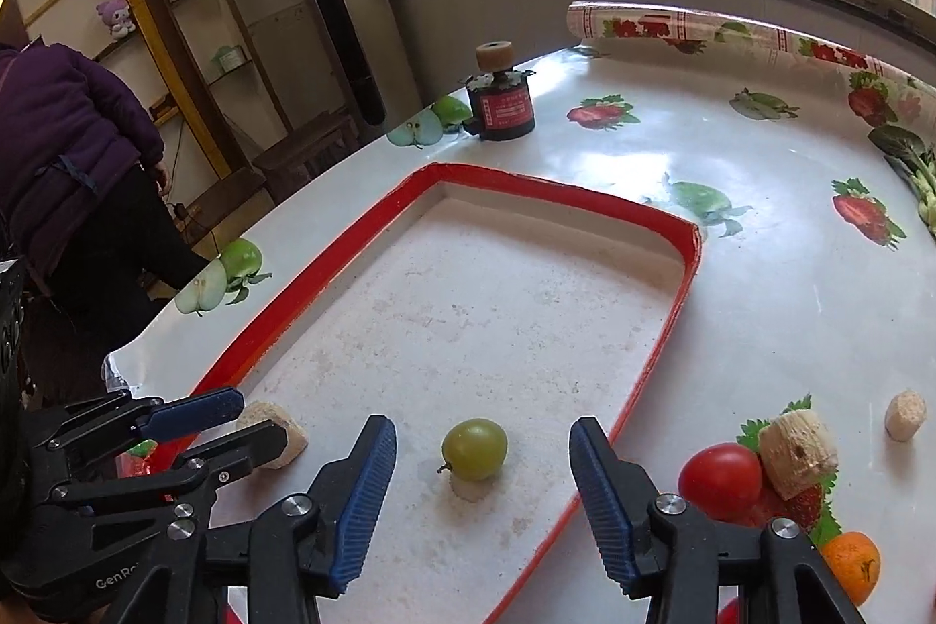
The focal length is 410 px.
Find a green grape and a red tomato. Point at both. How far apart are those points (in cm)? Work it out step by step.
Green grape: pixel (474, 449), depth ~ 16.0 cm
Red tomato: pixel (720, 479), depth ~ 12.6 cm
Gap in the image plane ~ 9.2 cm
Depth gap = 16.0 - 12.6 = 3.4 cm
Straight-line distance = sqrt(gap in the image plane**2 + depth gap**2) = sqrt(9.2**2 + 3.4**2) = 9.8 cm
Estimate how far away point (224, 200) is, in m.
1.545
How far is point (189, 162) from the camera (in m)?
1.531
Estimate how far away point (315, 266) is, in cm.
25.3
